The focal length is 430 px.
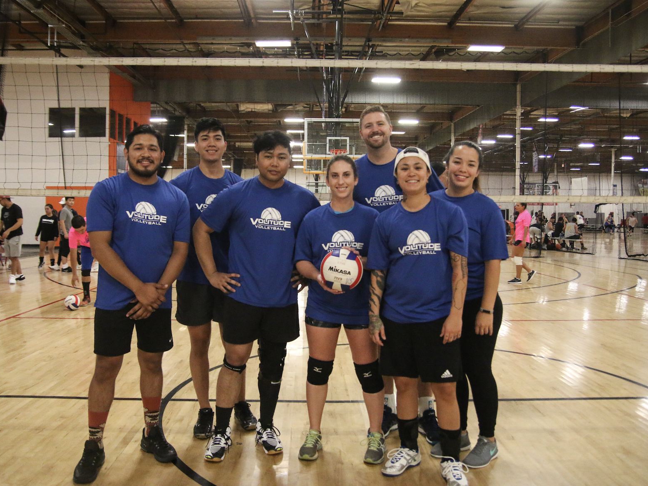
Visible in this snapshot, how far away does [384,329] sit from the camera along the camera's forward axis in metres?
2.22

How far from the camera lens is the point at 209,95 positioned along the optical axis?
1332 centimetres

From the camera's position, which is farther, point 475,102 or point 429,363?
point 475,102

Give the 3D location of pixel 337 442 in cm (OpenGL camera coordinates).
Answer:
(8, -122, -261)

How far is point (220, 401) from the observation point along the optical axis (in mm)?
2420

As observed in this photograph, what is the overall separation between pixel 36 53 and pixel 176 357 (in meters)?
11.7

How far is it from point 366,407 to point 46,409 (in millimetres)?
2242

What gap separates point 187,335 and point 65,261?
8512 mm

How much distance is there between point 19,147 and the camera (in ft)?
39.3

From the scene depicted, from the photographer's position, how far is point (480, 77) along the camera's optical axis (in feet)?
43.1

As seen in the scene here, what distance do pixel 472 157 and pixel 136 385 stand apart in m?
3.02

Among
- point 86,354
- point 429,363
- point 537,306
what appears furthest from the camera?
point 537,306

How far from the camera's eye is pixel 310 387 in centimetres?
243

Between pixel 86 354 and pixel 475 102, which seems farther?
pixel 475 102

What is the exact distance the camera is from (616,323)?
560cm

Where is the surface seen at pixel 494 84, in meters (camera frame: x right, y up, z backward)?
(5.29, 4.94, -13.30)

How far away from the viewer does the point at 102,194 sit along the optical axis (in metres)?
2.19

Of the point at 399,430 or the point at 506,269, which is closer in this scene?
the point at 399,430

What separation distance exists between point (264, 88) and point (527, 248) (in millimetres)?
13276

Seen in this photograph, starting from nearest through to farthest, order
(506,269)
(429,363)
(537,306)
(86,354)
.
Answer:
(429,363)
(86,354)
(537,306)
(506,269)

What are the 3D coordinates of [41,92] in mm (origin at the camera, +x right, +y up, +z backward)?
(-7781, 4154, -11731)

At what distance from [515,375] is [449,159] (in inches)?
90.0

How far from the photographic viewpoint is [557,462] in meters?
2.38
